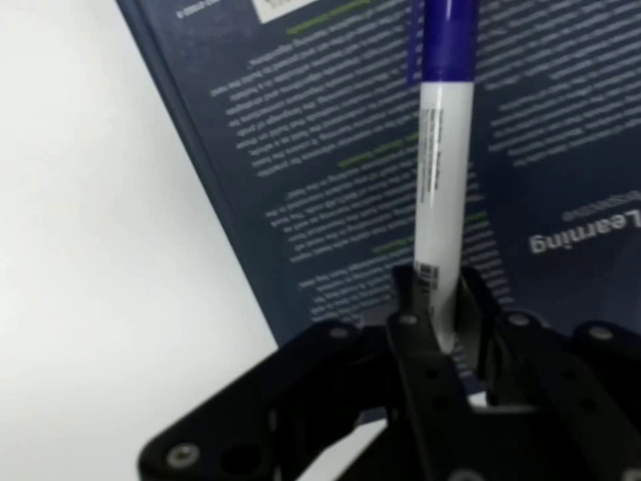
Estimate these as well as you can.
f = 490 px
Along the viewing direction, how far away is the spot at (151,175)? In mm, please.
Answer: 246 mm
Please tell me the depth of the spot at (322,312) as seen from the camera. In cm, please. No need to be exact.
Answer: 21 cm
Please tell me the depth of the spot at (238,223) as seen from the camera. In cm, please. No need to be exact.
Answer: 20 cm
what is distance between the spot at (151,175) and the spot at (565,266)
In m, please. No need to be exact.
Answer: 0.19 m
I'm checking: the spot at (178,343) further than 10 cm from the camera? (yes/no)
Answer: Yes
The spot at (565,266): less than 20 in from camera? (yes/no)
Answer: Yes
